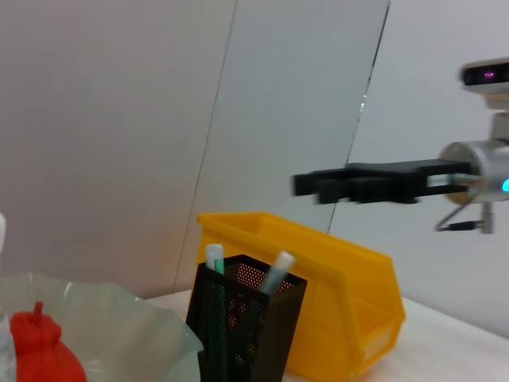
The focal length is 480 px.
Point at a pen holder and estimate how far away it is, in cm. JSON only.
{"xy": [244, 325], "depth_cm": 38.2}
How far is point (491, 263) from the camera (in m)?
0.80
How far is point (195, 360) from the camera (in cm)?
35.0
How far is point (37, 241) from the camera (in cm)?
45.3
